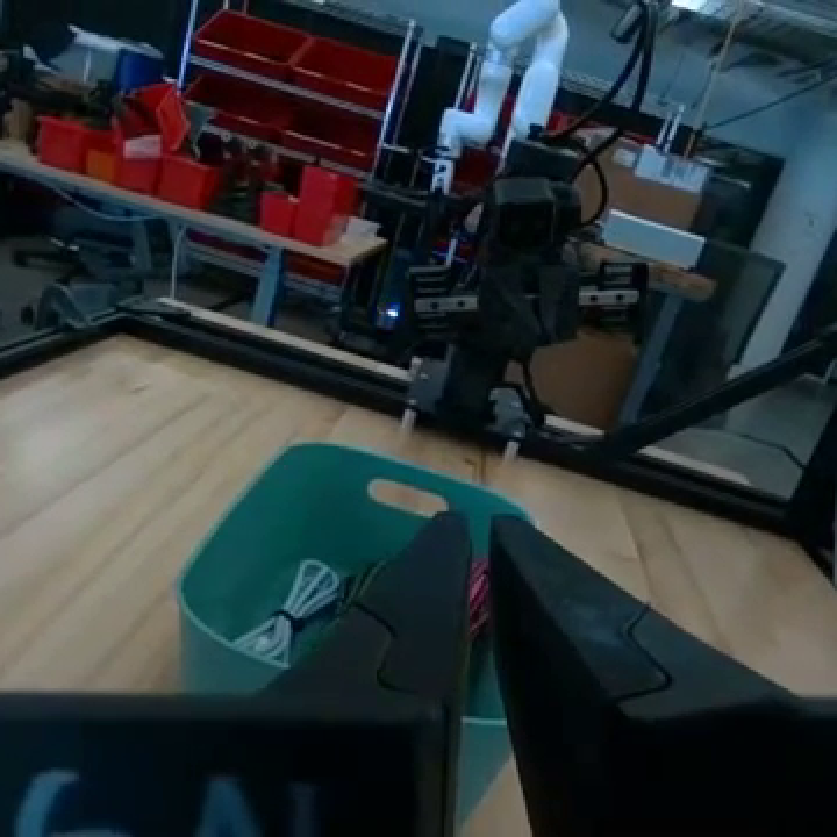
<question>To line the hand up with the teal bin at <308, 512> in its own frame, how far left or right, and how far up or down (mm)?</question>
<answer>Shift 75 mm left and 139 mm down.</answer>
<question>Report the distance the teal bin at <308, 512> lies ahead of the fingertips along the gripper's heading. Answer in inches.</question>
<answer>The teal bin at <308, 512>: 11.6 in.</answer>
